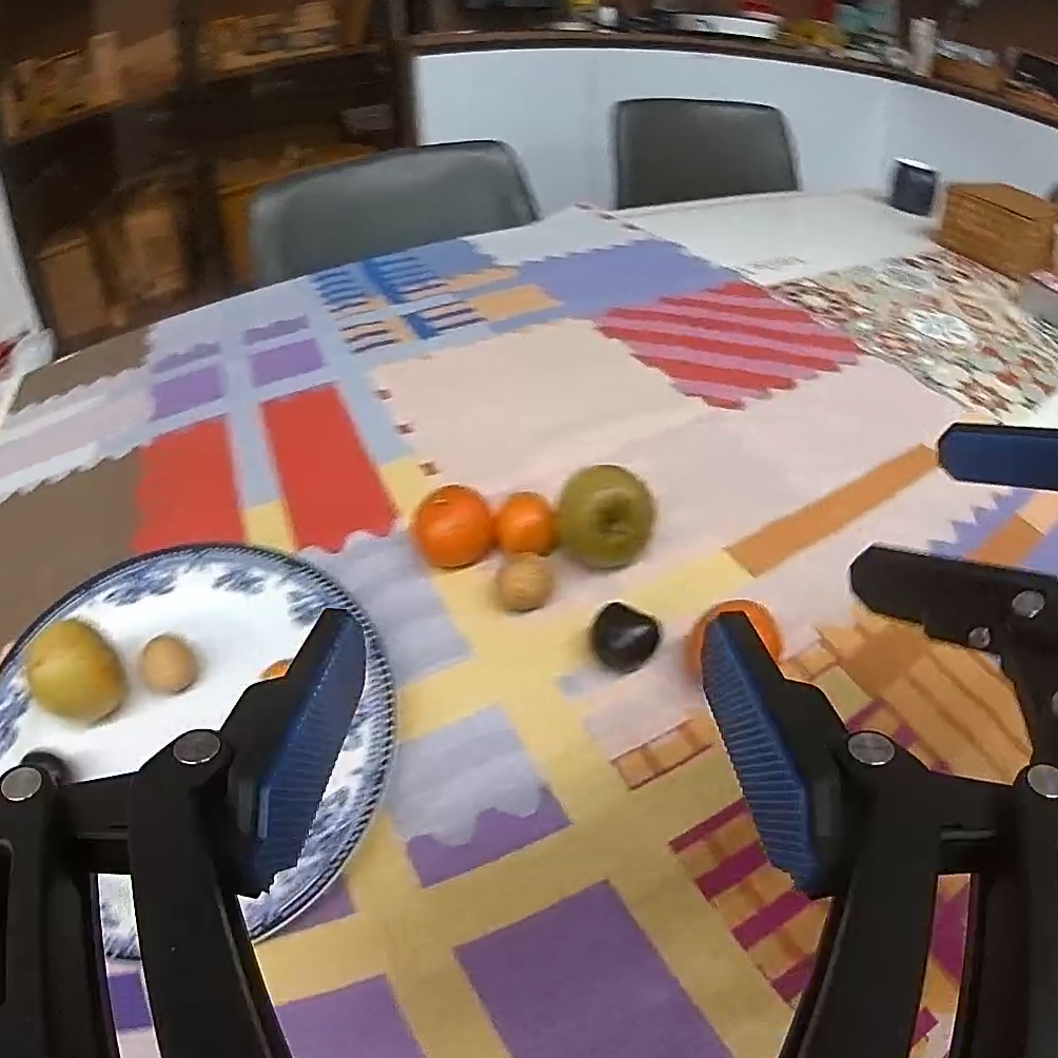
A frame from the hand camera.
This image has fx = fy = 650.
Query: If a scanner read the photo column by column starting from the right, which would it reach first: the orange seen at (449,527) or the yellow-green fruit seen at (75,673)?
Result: the orange
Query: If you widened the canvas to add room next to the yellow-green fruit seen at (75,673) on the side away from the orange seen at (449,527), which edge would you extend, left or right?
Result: left
